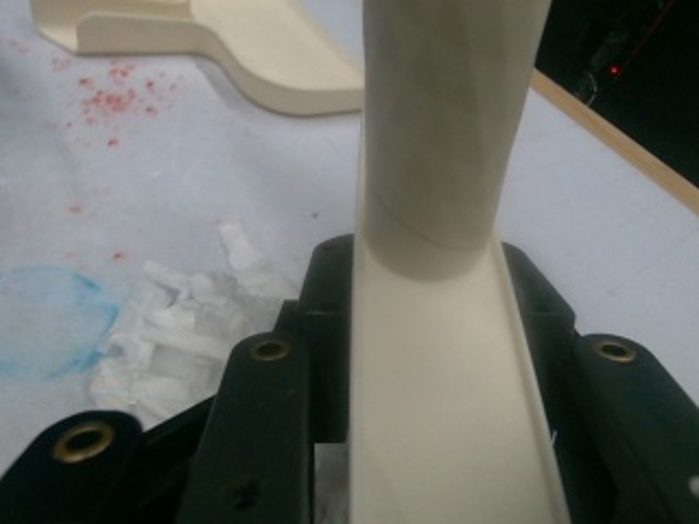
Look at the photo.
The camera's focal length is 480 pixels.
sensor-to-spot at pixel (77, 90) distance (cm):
23.9
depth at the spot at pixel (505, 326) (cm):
8.0
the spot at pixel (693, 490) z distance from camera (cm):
4.7
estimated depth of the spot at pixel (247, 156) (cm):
24.0
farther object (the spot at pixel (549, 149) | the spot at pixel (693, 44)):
spot at pixel (693, 44)
